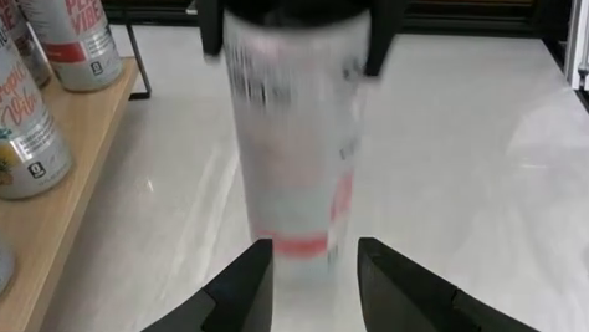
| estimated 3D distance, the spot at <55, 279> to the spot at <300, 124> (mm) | 177 |
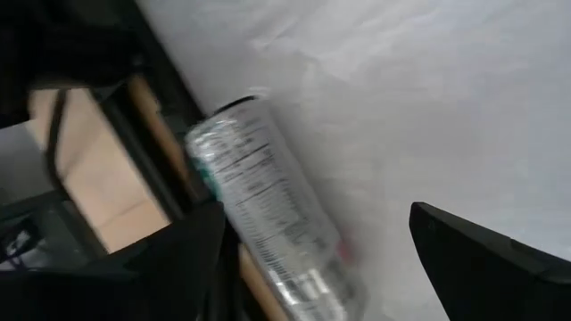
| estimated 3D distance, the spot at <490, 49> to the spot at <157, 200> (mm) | 256 |
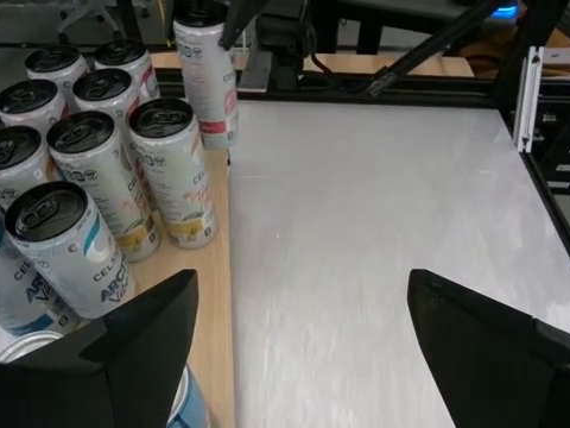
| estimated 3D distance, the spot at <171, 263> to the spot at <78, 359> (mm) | 358 |
